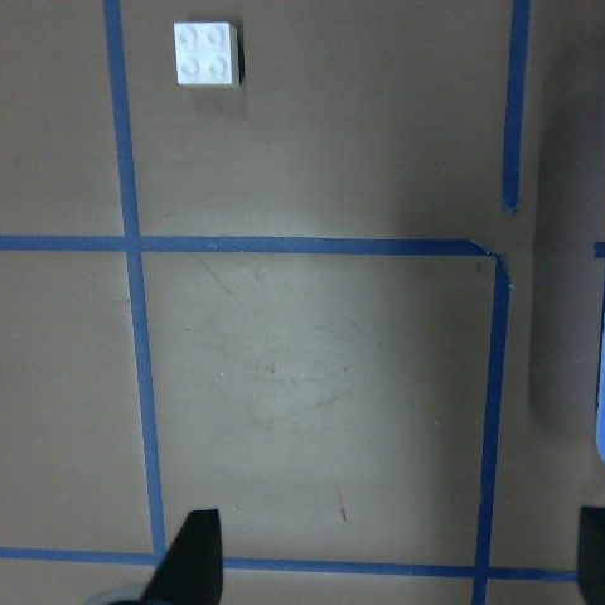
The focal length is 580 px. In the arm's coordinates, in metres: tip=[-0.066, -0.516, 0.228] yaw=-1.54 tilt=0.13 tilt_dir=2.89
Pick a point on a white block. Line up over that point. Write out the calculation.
White block: pixel (207, 51)
Spot straight below the gripper: (390, 308)
Gap right in the image ≈ -0.104 m
Gap up in the image ≈ 0.158 m
Image right, in the arm's axes = (cos(yaw), sin(yaw)) = (cos(-1.54), sin(-1.54)) = (0.031, -1.000)
Image up, in the arm's axes = (-sin(yaw), cos(yaw)) = (1.000, 0.031)
Move = gap right × image right + gap up × image up = -0.104 × (0.031, -1.000) + 0.158 × (1.000, 0.031) = (0.155, 0.109) m
Goal = tip + move = (-0.066, -0.516) + (0.155, 0.109) = (0.089, -0.407) m
Length of the move = √(0.155² + 0.109²) = 0.189 m
Already lined up (within 0.02 m)? 0.189 ≥ 0.02, so no
